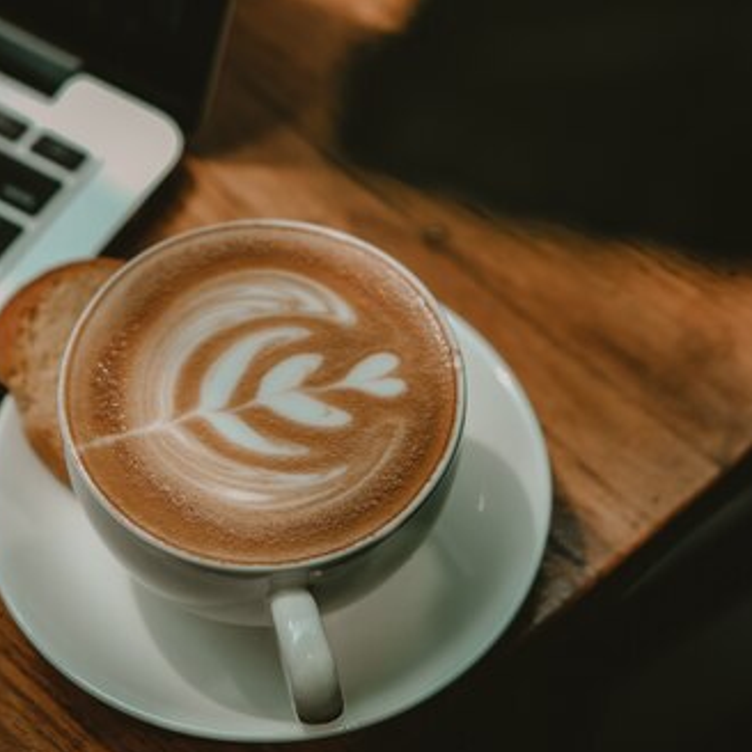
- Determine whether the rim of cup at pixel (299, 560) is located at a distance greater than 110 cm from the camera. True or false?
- False
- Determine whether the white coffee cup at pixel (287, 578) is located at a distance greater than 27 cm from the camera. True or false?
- True
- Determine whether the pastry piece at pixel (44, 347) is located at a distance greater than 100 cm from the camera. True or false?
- False
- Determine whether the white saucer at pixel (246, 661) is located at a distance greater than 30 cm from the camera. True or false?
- True
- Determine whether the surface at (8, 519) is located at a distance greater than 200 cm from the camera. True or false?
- False
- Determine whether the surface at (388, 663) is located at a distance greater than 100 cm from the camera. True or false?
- False
